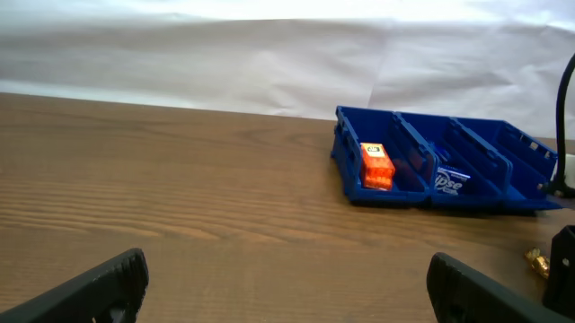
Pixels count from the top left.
TCP lateral offset to the orange candy located at (378, 170):
11.6 cm to the right
the orange candy located at (378, 170) distance from viewpoint:
40.2 cm
